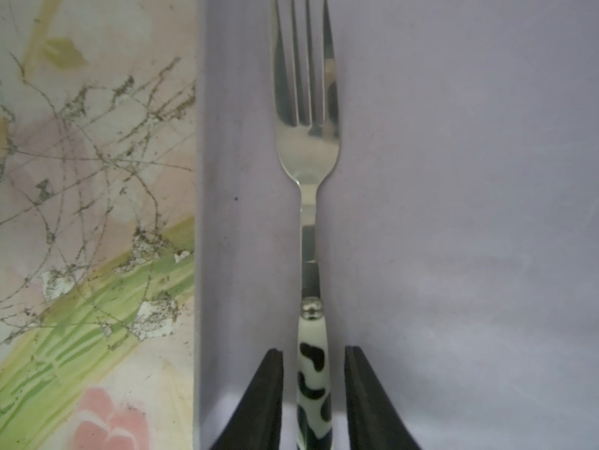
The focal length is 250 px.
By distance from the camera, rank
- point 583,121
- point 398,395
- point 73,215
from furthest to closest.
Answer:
1. point 73,215
2. point 398,395
3. point 583,121

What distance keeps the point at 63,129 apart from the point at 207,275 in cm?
9.0

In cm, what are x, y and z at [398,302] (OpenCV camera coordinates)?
(3.9, 2.8, 9.6)

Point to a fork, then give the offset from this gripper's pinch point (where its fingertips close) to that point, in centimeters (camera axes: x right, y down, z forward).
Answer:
(307, 148), offset (-0.3, -7.4, -0.6)

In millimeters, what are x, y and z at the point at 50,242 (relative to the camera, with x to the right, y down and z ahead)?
(-118, 7, 127)

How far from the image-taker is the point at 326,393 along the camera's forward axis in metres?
0.097

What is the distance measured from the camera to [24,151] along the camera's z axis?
12.3 centimetres

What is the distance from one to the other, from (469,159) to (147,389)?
169mm

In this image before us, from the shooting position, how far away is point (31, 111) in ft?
0.390

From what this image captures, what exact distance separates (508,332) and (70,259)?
190 mm

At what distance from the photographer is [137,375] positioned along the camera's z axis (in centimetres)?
12.9

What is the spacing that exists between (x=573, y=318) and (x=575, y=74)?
78 mm

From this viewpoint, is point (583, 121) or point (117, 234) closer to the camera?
point (583, 121)

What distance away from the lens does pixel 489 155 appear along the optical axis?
0.082m

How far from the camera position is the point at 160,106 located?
107 millimetres

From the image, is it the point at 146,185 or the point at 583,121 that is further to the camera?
the point at 146,185

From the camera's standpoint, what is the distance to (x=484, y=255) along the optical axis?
8.7 centimetres

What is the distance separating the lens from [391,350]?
9.9 cm
